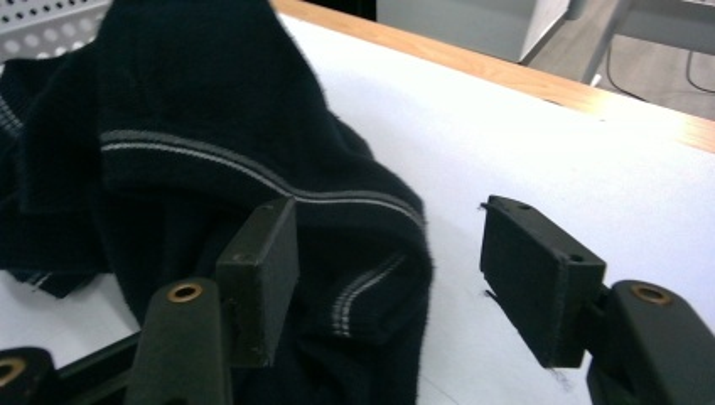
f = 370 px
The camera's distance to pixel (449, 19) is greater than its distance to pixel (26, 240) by 149.3 cm.
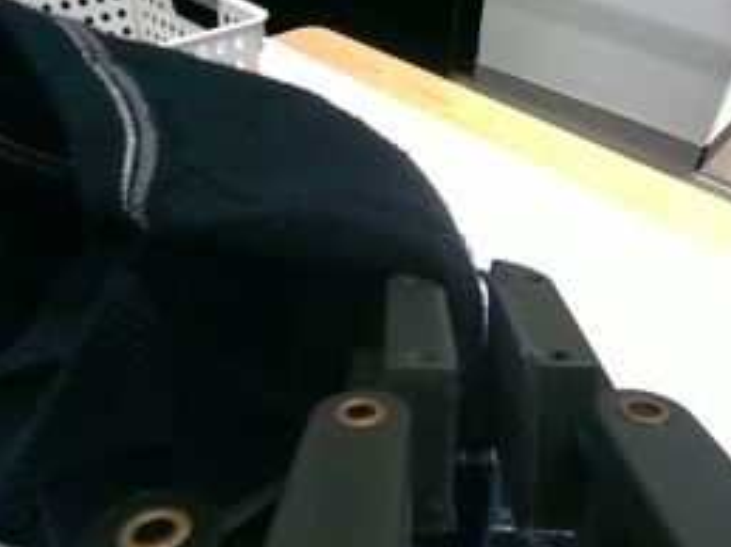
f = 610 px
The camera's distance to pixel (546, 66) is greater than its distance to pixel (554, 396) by 172.0 cm.
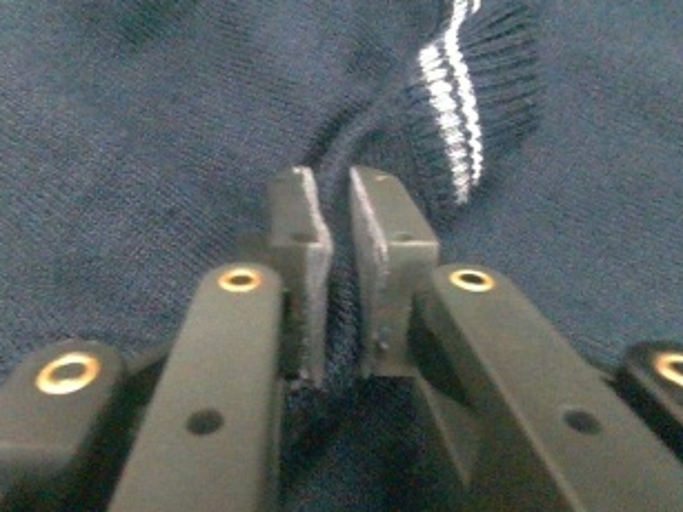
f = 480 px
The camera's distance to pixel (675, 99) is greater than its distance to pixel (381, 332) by 7.0 cm.
